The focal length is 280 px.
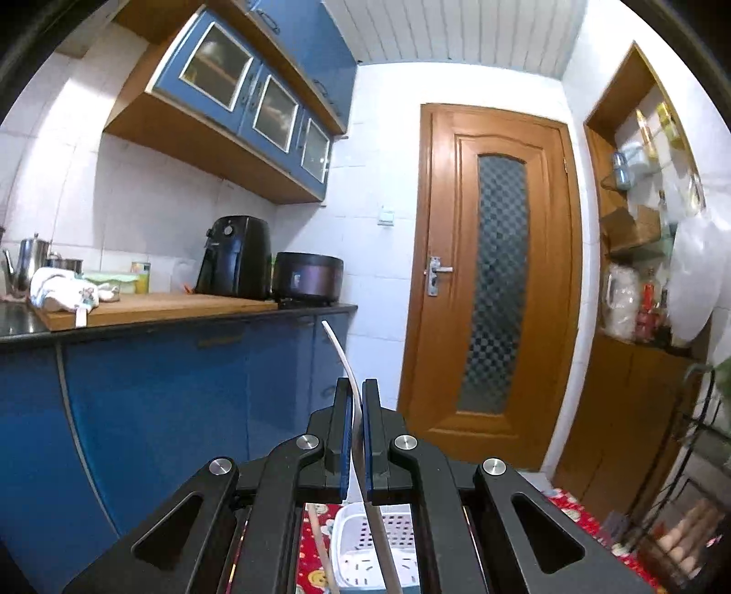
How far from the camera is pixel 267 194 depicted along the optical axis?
51.73 inches

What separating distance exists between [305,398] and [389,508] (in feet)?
2.685

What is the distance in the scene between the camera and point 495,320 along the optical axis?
1219mm

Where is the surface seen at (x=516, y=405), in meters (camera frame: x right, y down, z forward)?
(0.774, 0.456, 1.193)

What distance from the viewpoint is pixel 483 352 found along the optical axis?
4.066 ft

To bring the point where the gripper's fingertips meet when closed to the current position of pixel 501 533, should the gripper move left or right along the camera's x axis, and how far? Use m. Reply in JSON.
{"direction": "right", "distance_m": 0.033}

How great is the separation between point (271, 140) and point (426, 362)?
3.866 feet

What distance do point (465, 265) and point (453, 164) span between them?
525 millimetres

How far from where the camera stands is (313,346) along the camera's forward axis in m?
1.046

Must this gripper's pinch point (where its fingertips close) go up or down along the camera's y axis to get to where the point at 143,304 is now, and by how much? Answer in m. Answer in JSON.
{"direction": "up", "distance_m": 0.052}

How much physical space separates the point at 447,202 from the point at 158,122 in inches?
48.93

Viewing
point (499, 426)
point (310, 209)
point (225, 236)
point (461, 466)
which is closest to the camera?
point (461, 466)

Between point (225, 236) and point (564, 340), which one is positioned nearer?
point (225, 236)

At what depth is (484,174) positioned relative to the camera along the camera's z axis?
1183mm

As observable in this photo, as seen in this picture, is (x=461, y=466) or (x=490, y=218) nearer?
(x=461, y=466)

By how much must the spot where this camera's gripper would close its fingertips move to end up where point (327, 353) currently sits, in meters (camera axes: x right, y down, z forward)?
(-0.138, 0.140, 1.060)

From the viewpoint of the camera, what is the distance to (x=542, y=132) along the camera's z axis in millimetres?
1061

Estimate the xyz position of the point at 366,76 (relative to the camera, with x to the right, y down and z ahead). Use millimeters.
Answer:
(44, -1484, 1316)

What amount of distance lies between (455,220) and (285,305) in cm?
89.2

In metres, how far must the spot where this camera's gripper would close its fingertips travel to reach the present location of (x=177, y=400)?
0.498

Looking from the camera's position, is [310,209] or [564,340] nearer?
[564,340]

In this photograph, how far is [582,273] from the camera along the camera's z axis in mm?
1071

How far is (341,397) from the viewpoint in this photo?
10.7 cm

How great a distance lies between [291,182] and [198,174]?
0.425 m

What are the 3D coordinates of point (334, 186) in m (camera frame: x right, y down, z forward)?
(-0.135, -0.682, 1.416)

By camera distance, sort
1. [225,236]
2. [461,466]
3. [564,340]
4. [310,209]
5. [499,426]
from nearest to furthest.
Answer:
1. [461,466]
2. [225,236]
3. [564,340]
4. [499,426]
5. [310,209]

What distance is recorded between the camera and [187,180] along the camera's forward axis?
2.892ft
